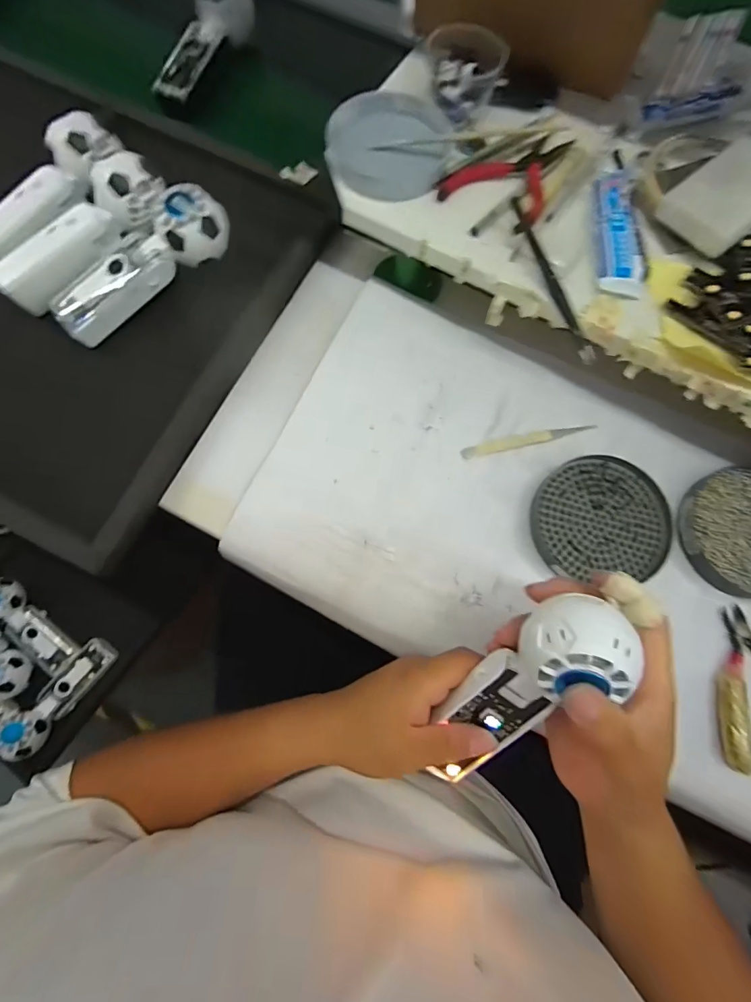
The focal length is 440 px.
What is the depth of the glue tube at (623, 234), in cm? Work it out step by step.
Edge pixels: (616, 169), (624, 297)
Physical size across the line of sight ≈ 10.0 cm
Size in pixels = √((624 - 616)² + (297 - 169)²) = 128 px
Depth = focal length · physical size / size in pixels = 440 · 10.0 / 128 = 34.4 cm
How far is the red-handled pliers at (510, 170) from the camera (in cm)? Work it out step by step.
Edge pixels: (437, 199), (573, 140)
Physical size across the line of sight ≈ 12.2 cm
Size in pixels = √((573 - 437)² + (199 - 140)²) = 148 px
Depth = focal length · physical size / size in pixels = 440 · 12.2 / 148 = 36.3 cm
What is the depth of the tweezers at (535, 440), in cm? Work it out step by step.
Edge pixels: (461, 453), (595, 426)
Physical size across the line of sight ≈ 12.5 cm
Size in pixels = √((595 - 461)² + (453 - 426)²) = 137 px
Depth = focal length · physical size / size in pixels = 440 · 12.5 / 137 = 40.1 cm
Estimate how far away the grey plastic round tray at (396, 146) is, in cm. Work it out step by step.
Edge pixels: (325, 146), (451, 146)
Physical size across the line of sight ≈ 10.7 cm
Size in pixels = 451 - 325 = 126 px
Depth = focal length · physical size / size in pixels = 440 · 10.7 / 126 = 37.4 cm
